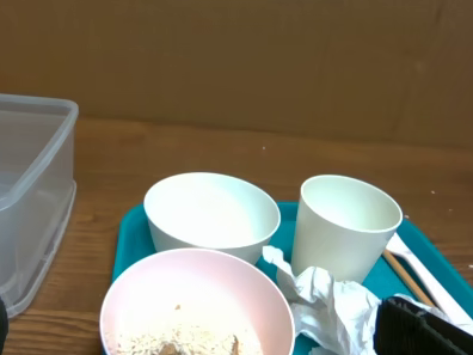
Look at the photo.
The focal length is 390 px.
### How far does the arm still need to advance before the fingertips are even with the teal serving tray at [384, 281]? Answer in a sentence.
The along-axis distance from the fingertips to the teal serving tray at [384, 281] works out to 19.7 cm.

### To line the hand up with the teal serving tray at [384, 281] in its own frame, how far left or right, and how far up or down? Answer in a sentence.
The in-plane displacement from the gripper axis to the teal serving tray at [384, 281] amounts to 17.1 cm right and 16.5 cm down.

